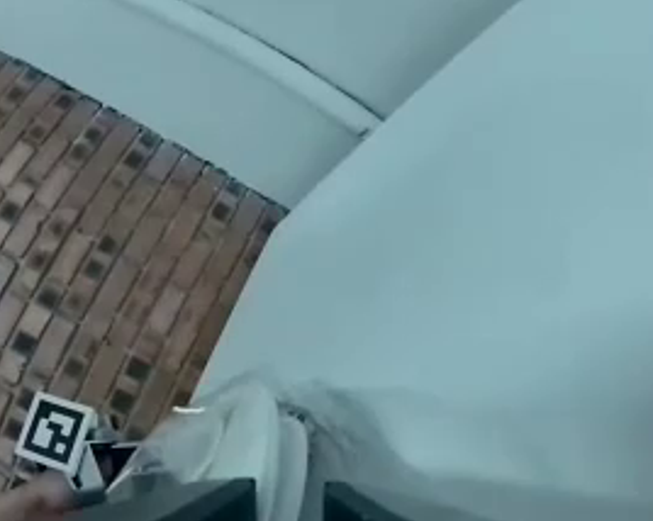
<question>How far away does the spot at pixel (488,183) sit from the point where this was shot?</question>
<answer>~21.2 cm</answer>
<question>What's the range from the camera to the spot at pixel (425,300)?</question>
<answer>~20.7 cm</answer>
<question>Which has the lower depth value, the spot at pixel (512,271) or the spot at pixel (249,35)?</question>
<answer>the spot at pixel (512,271)</answer>
